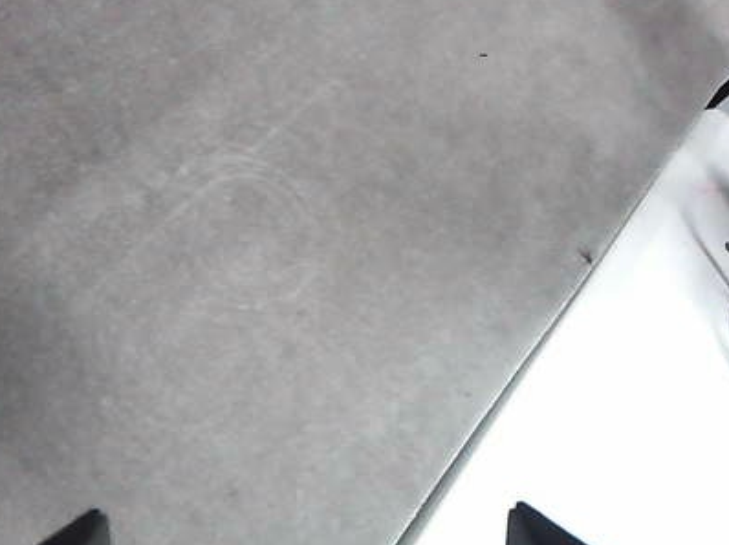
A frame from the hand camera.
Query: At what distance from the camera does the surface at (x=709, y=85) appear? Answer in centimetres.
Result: Around 49.2 cm.
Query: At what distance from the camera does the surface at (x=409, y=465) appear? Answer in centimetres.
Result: Around 32.3 cm.
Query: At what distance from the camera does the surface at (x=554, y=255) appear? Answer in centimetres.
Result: Around 39.5 cm.
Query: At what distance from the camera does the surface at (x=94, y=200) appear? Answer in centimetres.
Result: Around 29.3 cm.
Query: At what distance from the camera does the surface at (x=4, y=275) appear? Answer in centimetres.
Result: Around 26.9 cm.
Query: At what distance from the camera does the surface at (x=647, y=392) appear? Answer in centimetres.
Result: Around 39.6 cm.
